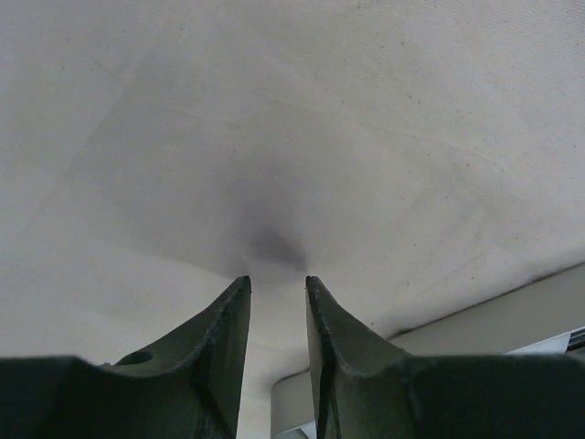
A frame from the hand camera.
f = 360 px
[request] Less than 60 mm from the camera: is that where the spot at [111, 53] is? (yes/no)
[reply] No.
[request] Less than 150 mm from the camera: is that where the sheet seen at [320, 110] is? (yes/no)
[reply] Yes.
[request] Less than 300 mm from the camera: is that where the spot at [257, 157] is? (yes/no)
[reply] Yes.
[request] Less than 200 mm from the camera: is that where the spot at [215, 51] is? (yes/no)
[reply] Yes.
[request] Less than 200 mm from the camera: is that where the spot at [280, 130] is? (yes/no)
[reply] Yes.
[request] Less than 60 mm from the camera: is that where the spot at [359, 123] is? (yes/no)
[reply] No.
